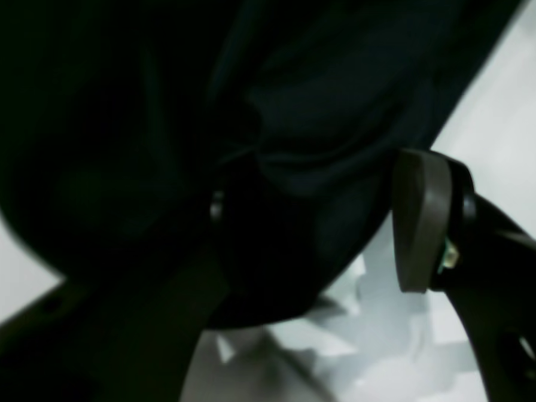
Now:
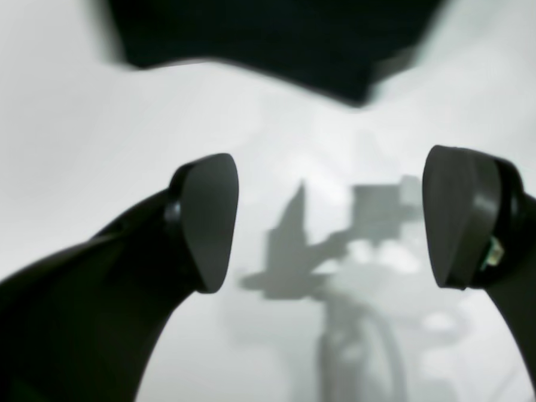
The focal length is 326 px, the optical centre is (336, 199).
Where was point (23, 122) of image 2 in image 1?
out of view
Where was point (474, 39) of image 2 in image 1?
out of view
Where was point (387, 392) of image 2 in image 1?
out of view
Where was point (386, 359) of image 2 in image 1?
out of view
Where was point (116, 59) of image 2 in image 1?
out of view
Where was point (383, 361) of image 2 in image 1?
out of view
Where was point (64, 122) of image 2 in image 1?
out of view
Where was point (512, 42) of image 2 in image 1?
out of view
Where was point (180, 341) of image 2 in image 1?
out of view
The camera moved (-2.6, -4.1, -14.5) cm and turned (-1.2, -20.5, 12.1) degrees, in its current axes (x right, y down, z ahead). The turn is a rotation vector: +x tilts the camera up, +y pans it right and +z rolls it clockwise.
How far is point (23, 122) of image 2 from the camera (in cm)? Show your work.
Match in image 1: out of view, so can't triangulate
Depth ≈ 27.4 cm
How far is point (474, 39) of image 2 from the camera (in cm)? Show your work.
Match in image 1: out of view, so can't triangulate
Depth ≈ 26.2 cm
